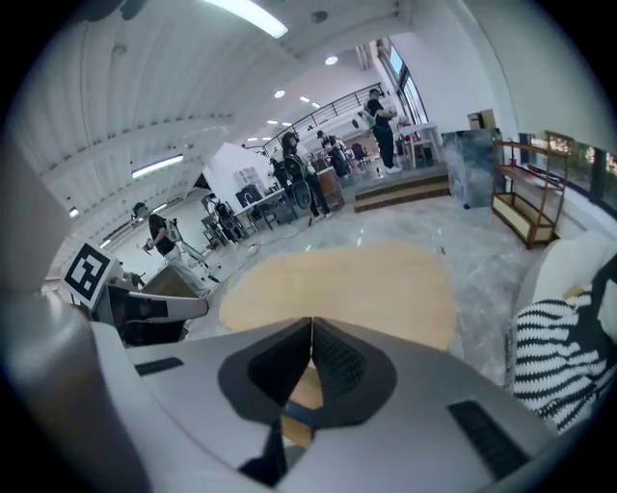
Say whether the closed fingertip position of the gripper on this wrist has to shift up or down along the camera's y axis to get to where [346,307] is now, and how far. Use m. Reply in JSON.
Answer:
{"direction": "down", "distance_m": 0.122}

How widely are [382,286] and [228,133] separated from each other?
4.497m

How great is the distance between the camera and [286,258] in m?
0.824

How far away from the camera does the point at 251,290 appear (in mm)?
691

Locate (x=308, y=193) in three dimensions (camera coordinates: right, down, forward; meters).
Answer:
(-0.043, -0.811, 2.105)

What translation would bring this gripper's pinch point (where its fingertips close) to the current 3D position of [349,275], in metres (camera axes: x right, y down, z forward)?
(0.143, 0.049, 0.394)

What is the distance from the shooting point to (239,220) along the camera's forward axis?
13.722 ft

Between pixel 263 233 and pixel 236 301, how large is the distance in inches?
122.46

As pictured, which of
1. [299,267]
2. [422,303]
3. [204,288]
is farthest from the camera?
[204,288]

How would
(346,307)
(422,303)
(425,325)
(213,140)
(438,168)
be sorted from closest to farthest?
1. (425,325)
2. (422,303)
3. (346,307)
4. (438,168)
5. (213,140)

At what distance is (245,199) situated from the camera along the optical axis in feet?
12.583

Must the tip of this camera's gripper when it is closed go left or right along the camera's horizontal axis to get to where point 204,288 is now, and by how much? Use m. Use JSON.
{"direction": "left", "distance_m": 1.886}

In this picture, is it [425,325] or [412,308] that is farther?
[412,308]

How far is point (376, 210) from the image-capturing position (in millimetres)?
1949

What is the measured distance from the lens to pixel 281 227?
330.6 cm

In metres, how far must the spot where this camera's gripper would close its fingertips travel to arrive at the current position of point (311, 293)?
0.417

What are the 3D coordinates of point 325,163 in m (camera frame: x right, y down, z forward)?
(0.355, -2.058, 3.269)

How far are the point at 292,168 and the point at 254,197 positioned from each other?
95.92 inches

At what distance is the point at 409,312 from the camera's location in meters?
0.298

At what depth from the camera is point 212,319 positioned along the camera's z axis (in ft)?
4.600

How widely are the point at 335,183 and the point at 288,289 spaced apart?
2343mm

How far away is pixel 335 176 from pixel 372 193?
75.2cm

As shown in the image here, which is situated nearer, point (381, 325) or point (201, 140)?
point (381, 325)

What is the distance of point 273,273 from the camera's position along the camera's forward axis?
2.426 ft

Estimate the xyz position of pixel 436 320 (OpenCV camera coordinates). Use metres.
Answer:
(0.283, 0.165, 0.248)

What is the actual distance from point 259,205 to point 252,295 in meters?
3.284

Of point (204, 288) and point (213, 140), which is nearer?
point (204, 288)
